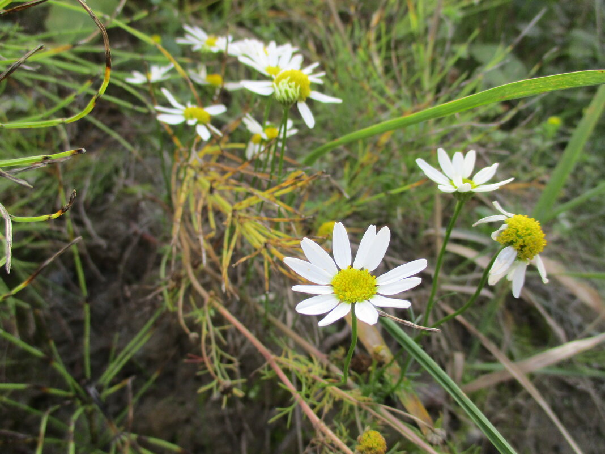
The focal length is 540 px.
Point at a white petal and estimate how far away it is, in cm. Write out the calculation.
Location: (402, 272)
Endpoints: (376, 283), (426, 262)
Size in the image = sqrt((426 - 376)^2 + (283 - 262)^2) = 54 px
True size: about 1.3 cm
Distance = focal length * true size / size in the image = 540 * 1.3 / 54 = 13.0 cm
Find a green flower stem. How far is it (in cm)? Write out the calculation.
Location: (441, 258)
Endpoints: (424, 324), (460, 198)
Size in the image = sqrt((460 - 424)^2 + (324 - 198)^2) = 131 px
True size: about 3.5 cm
Distance = focal length * true size / size in the image = 540 * 3.5 / 131 = 14.4 cm
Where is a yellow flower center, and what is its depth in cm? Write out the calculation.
Location: (523, 236)
Endpoints: (505, 221), (541, 251)
Size in the image = sqrt((541 - 505)^2 + (251 - 221)^2) = 47 px
True size: about 1.2 cm
Distance = focal length * true size / size in the image = 540 * 1.2 / 47 = 13.8 cm
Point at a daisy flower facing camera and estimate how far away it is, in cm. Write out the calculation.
Location: (352, 278)
Endpoints: (292, 287), (425, 267)
Size in the image = sqrt((425 - 292)^2 + (287 - 267)^2) = 134 px
True size: about 3.3 cm
Distance = focal length * true size / size in the image = 540 * 3.3 / 134 = 13.3 cm
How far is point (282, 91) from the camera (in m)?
0.160
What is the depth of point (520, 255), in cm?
14.1
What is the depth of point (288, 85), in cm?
16.2
